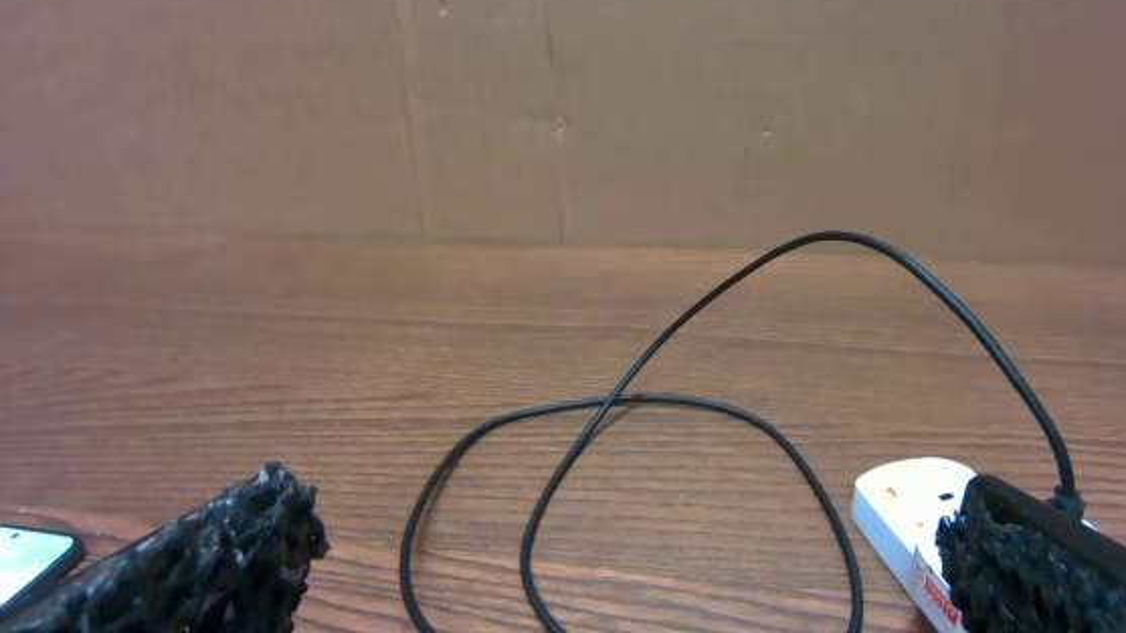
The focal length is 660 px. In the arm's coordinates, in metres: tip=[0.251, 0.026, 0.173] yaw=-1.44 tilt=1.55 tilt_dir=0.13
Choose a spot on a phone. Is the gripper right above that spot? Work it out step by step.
Phone: pixel (43, 553)
Spot straight below the gripper: below the picture
Gap right in the picture ≈ -0.291 m
Gap up in the picture ≈ 0.149 m
Picture right, in the arm's axes = (cos(yaw), sin(yaw)) = (cos(-1.44), sin(-1.44)) = (0.130, -0.991)
Picture up, in the arm's axes = (-sin(yaw), cos(yaw)) = (0.991, 0.130)
Move = gap right × picture right + gap up × picture up = -0.291 × (0.130, -0.991) + 0.149 × (0.991, 0.130) = (0.110, 0.308) m
New position = tip + move = (0.251, 0.026) + (0.110, 0.308) = (0.361, 0.334) m
Distance to move = √(0.110² + 0.308²) = 0.327 m
Lined up (within 0.02 m)? 0.327 ≥ 0.02, so no
